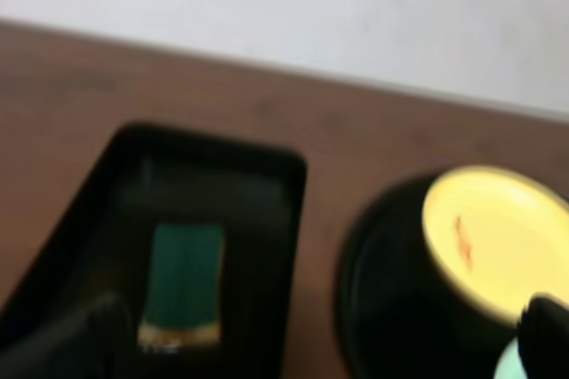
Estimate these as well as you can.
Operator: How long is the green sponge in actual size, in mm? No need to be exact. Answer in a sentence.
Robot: The longest side of the green sponge is approximately 96 mm.
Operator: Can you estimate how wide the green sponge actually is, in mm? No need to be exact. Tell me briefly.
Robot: For the green sponge, the width is 52 mm.
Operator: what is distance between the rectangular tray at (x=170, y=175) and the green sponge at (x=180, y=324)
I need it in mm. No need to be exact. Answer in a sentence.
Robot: The segment joining the rectangular tray at (x=170, y=175) and the green sponge at (x=180, y=324) has a length of 174 mm.
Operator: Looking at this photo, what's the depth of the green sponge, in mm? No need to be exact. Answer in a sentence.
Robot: Seen from the camera, the green sponge lies at a depth of 333 mm.
